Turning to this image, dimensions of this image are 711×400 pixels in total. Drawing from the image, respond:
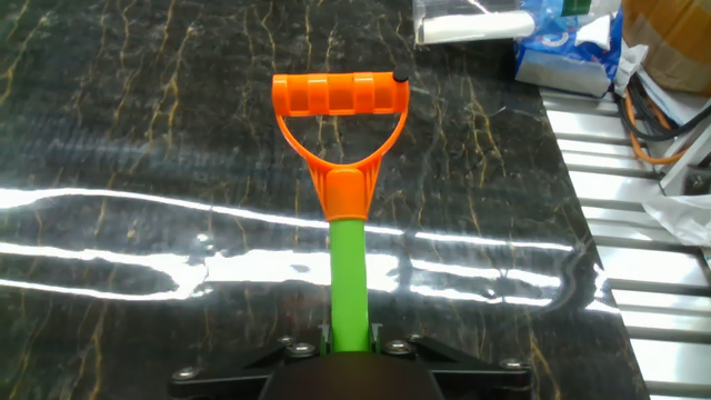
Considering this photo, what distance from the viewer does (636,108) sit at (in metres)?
0.53

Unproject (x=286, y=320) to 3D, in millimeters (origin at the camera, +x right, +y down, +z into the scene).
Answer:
(-50, 86, 346)

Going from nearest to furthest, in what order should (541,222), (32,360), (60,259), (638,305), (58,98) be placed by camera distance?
(32,360), (60,259), (638,305), (541,222), (58,98)

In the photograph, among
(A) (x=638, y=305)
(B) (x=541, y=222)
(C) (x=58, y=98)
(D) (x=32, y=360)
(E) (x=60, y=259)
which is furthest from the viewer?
(C) (x=58, y=98)

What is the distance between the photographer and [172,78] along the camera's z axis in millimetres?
483

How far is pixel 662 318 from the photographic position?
0.38 m

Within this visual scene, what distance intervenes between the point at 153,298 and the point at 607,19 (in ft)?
1.62

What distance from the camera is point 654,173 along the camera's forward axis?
1.545ft

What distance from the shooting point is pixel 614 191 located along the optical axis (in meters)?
0.45

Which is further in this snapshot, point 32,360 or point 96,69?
point 96,69

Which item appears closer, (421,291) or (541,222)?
(421,291)

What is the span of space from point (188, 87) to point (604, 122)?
41.2 centimetres

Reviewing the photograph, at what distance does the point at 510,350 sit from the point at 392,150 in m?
0.20

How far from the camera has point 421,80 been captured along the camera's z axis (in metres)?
0.52

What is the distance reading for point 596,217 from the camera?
432 mm

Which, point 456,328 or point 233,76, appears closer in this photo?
point 456,328

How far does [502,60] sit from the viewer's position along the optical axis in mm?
556

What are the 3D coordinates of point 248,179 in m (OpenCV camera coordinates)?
(-0.092, -0.013, 0.417)

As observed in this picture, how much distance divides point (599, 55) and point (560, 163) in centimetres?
12.9

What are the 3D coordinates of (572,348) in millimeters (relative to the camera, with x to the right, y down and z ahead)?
(151, 107, 355)

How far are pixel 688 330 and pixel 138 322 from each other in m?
0.39

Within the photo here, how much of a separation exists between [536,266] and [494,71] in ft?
0.79

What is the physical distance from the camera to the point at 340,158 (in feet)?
1.45
